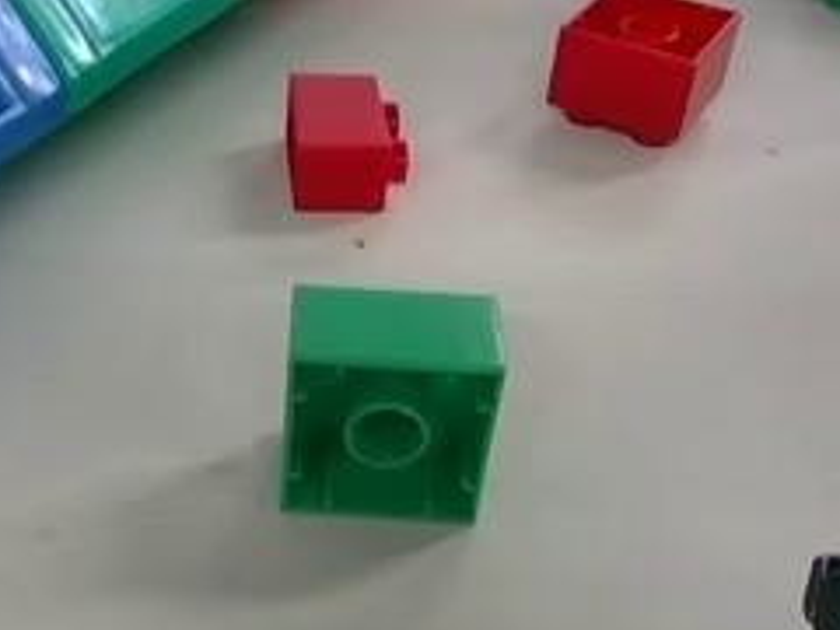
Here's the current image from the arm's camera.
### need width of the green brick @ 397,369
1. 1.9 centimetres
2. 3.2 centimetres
2. 3.2 centimetres

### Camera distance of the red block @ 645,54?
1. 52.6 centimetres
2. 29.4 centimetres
2. 29.4 centimetres

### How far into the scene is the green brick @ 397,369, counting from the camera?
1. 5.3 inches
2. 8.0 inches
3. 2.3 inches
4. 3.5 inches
2. 8.0 inches

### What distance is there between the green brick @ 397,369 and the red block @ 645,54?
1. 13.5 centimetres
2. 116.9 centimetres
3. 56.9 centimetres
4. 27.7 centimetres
1. 13.5 centimetres

